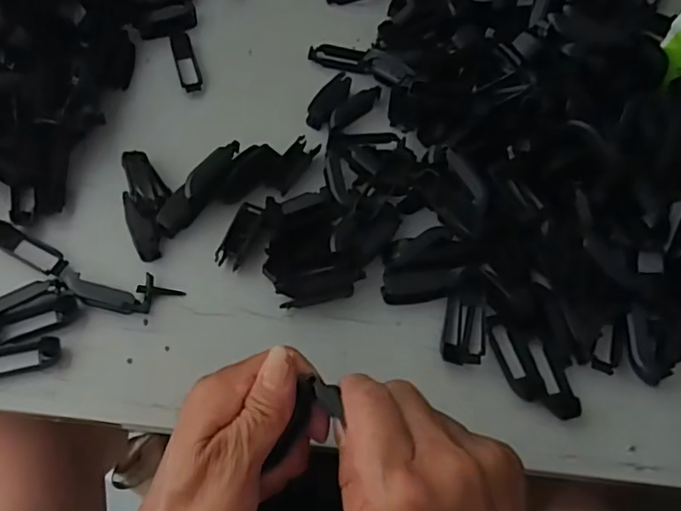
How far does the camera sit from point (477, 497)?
8.65 inches

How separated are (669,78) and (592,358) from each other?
0.753ft

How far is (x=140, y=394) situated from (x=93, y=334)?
0.049m

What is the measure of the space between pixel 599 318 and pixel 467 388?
0.098 meters

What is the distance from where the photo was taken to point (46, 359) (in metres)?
0.342

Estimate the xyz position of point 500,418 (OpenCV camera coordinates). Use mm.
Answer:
(95, 98, 365)

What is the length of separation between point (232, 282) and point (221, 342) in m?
0.040

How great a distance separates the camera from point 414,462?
0.220 meters

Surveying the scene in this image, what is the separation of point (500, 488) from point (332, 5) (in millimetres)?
428

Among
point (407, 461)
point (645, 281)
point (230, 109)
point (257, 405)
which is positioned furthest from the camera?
point (230, 109)

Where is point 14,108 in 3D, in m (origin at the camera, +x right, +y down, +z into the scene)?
(-0.214, -0.097, 0.369)

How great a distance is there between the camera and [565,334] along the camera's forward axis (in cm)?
38.2

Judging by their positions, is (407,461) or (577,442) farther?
(577,442)

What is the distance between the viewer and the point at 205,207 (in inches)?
15.83

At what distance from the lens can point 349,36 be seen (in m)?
0.498

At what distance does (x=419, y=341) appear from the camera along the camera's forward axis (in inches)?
15.01

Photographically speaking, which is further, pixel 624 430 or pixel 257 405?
pixel 624 430

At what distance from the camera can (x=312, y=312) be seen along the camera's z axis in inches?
15.03

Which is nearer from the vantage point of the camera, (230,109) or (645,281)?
(645,281)

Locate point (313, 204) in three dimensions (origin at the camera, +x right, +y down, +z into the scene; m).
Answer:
(-0.019, -0.035, 0.402)

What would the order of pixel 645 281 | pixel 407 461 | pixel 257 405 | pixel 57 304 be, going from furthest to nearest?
1. pixel 645 281
2. pixel 57 304
3. pixel 257 405
4. pixel 407 461

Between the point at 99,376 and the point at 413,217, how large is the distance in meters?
0.233

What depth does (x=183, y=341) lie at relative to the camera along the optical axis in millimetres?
365
